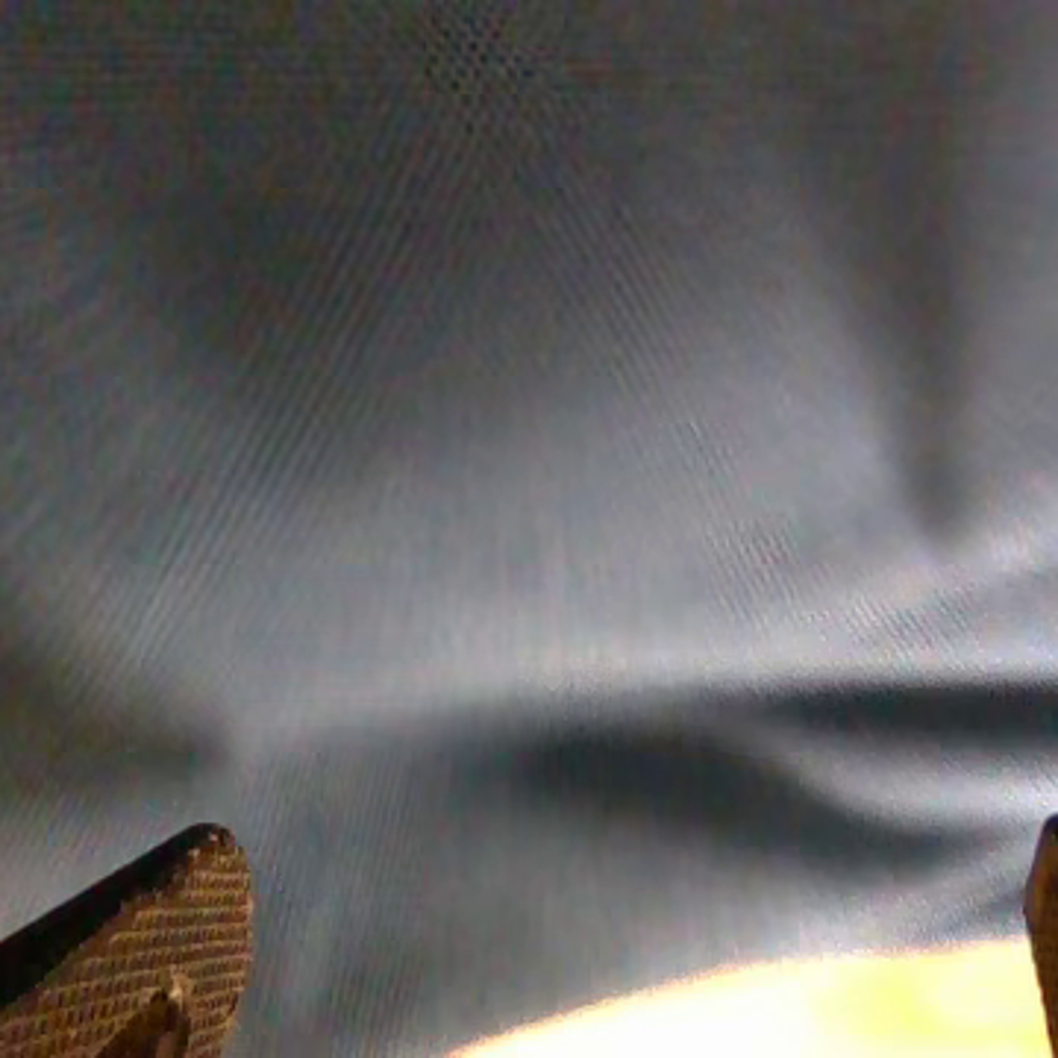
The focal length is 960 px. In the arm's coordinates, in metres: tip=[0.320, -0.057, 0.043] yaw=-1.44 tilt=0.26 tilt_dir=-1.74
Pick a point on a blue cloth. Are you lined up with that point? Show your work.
Blue cloth: pixel (612, 442)
Where the gripper would land: (523, 583)
Offset right in the picture ≈ 0.013 m
Offset up in the picture ≈ 0.021 m
Picture right, in the arm's axes = (cos(yaw), sin(yaw)) = (cos(-1.44), sin(-1.44)) = (0.130, -0.991)
Picture up, in the arm's axes = (-sin(yaw), cos(yaw)) = (0.991, 0.130)
Move = offset right · picture right + offset up · picture up = 0.013 · (0.130, -0.991) + 0.021 · (0.991, 0.130) = (0.023, -0.010) m
New position = tip + move = (0.320, -0.057) + (0.023, -0.010) = (0.343, -0.067) m
Length of the move = √(0.023² + (-0.010)²) = 0.025 m
Lined up (within 0.02 m)? 0.025 ≥ 0.02, so no
